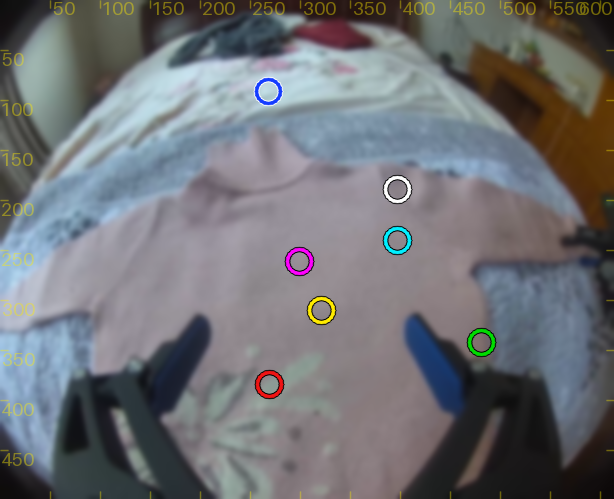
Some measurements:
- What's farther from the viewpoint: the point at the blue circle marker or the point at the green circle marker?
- The point at the blue circle marker.
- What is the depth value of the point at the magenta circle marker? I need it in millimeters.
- Approximately 245 mm.
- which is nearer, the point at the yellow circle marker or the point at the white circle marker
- The point at the yellow circle marker.
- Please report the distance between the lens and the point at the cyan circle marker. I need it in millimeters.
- Approximately 247 mm.
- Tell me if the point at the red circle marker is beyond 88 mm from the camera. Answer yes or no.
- Yes.
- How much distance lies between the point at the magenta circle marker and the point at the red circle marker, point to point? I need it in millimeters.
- Approximately 126 mm.
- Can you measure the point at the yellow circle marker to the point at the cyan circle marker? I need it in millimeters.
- Approximately 114 mm.
